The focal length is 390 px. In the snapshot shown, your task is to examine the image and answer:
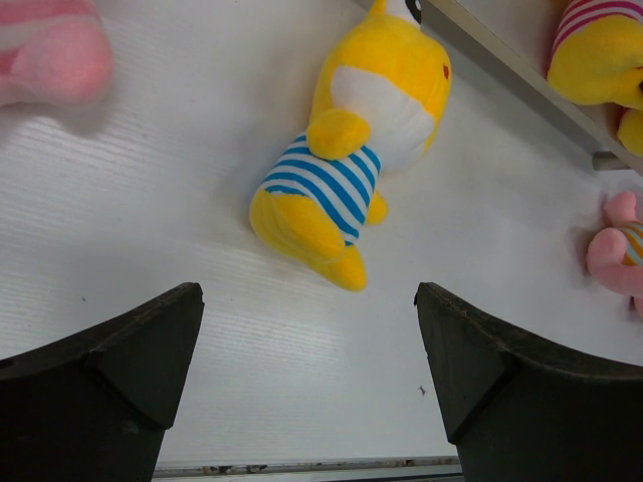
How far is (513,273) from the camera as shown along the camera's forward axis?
0.445 meters

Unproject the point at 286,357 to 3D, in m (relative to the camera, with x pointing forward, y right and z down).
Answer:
(0.316, -0.030, 0.090)

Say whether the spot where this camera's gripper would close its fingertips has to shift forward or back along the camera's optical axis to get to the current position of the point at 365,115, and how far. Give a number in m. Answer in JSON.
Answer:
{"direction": "forward", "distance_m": 0.086}

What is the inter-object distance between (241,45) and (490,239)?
12.11 inches

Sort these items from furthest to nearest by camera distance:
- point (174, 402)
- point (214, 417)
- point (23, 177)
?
1. point (214, 417)
2. point (23, 177)
3. point (174, 402)

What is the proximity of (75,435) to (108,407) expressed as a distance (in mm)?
11

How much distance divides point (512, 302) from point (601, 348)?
0.747 feet

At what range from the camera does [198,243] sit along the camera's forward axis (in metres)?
0.271

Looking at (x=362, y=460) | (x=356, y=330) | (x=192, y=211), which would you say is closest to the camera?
(x=192, y=211)

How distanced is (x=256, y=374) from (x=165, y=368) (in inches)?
7.86

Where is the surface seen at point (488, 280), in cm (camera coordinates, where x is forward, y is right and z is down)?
(42.6, 17.9, 3.7)

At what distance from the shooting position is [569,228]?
48.9cm

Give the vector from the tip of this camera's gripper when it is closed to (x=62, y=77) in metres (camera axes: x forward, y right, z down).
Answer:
(0.021, -0.109, -0.090)

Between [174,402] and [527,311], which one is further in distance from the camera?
[527,311]

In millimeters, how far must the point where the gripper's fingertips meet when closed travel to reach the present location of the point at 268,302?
160

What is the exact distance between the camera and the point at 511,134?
0.415 m

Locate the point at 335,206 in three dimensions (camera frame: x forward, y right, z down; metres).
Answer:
(0.239, 0.006, -0.024)

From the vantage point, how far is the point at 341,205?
0.241 metres

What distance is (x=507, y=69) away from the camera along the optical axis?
39.9 centimetres

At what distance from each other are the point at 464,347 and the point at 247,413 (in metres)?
0.248

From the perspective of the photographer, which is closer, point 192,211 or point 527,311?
point 192,211

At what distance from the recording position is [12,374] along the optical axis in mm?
65

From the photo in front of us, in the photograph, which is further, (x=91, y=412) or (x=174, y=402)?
(x=174, y=402)

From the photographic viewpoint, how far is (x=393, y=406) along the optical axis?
38.0 cm

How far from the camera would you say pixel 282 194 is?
22.8 centimetres

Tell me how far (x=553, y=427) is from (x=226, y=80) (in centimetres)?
26.9

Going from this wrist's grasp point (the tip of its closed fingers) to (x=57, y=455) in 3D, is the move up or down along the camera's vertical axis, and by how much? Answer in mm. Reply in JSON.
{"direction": "down", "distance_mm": 22}
